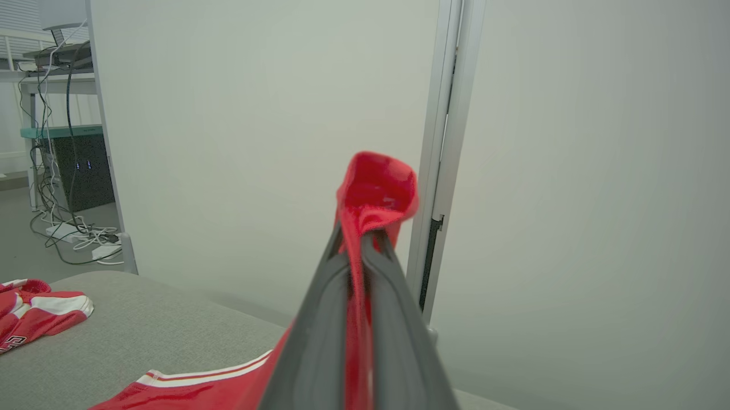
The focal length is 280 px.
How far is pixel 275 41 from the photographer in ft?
1.886

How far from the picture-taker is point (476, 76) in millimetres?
465

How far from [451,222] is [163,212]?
2.758ft

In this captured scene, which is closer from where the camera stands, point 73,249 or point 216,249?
point 216,249

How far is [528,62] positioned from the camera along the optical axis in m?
0.432

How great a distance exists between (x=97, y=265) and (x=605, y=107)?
5.837 feet

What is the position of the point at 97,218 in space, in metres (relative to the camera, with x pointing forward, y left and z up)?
(1.515, 1.504, -0.097)

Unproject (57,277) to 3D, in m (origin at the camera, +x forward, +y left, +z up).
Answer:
(1.077, 1.260, -0.311)

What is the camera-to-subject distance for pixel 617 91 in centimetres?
39.9

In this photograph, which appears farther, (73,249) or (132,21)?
(73,249)

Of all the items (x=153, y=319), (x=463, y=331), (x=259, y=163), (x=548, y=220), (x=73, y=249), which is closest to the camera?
(x=153, y=319)

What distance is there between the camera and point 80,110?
1.800 meters

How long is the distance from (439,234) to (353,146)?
24.8cm

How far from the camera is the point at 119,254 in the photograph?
126.4 centimetres

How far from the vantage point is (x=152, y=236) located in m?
0.892

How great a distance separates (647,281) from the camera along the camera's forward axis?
439 mm

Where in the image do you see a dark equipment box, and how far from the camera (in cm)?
[63, 176], 153.4 cm

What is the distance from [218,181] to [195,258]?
0.935 feet
